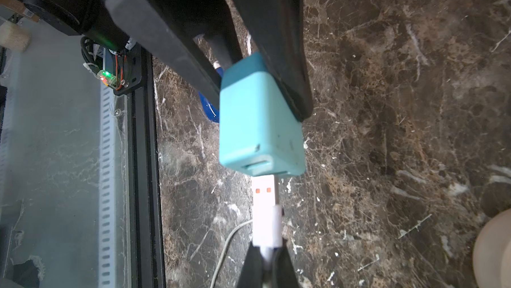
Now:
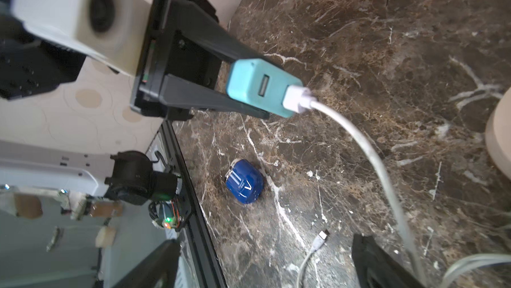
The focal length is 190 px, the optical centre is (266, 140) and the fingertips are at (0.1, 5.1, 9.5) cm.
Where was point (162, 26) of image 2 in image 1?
out of view
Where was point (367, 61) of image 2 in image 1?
[449, 53]
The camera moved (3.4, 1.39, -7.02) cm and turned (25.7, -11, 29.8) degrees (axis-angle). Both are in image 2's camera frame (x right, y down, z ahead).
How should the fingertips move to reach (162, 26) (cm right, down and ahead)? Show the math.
In image 1: out of view, so can't triangulate
Estimated depth ≈ 13.9 cm
Right of the camera ≈ -7.7 cm
Down from the camera ≈ -7.8 cm
Offset = (right, down, depth) − fingertips = (-7.7, -7.8, 13.9) − (0.1, 5.1, 9.5) = (-7.8, -12.9, 4.4) cm
Between the fingers? no
